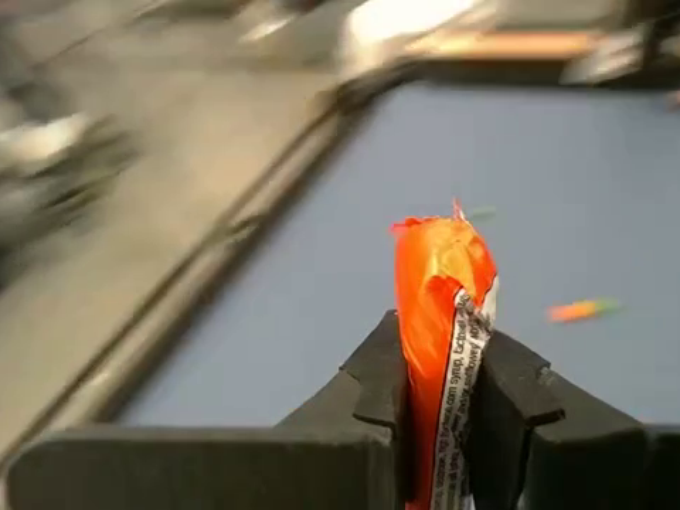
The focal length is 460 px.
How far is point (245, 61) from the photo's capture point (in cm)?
346.6

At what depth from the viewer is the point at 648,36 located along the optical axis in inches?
20.24

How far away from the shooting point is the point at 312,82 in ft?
9.63

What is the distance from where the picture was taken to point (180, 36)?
14.225 ft

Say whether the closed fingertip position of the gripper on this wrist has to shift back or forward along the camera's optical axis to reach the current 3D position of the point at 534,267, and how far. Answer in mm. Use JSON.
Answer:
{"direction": "forward", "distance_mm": 307}

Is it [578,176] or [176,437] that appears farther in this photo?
[578,176]

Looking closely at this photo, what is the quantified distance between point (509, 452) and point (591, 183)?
48.6 centimetres

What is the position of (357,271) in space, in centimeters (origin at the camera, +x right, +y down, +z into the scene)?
(1.9, 1.7, 47.4)

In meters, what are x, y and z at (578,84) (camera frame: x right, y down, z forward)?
(0.321, -0.230, 0.587)

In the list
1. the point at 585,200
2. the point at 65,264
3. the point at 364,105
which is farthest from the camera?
the point at 65,264

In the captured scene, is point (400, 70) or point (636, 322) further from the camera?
point (400, 70)

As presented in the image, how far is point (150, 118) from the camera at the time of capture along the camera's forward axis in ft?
10.36

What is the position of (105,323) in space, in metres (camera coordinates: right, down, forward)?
(-0.905, 0.268, 1.871)

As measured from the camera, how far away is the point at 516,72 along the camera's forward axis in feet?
2.11

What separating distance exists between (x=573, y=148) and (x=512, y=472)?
54.1cm

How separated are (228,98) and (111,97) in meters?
1.00

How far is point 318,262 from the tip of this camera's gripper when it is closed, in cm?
39.4

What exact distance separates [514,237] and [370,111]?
34.8 cm

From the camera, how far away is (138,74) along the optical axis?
3.84m

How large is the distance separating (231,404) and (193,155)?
2461mm

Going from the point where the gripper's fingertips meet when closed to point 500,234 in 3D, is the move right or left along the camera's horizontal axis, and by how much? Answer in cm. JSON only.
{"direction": "right", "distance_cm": 14.3}

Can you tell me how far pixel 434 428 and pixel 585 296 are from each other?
359 mm

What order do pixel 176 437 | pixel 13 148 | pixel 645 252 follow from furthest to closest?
pixel 13 148
pixel 645 252
pixel 176 437

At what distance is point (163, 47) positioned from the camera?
420.6cm

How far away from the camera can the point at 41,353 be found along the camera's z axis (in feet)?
6.09

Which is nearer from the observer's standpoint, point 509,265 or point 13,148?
point 509,265

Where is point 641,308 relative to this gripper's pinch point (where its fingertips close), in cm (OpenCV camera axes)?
(22.8, 2.4, 24.8)
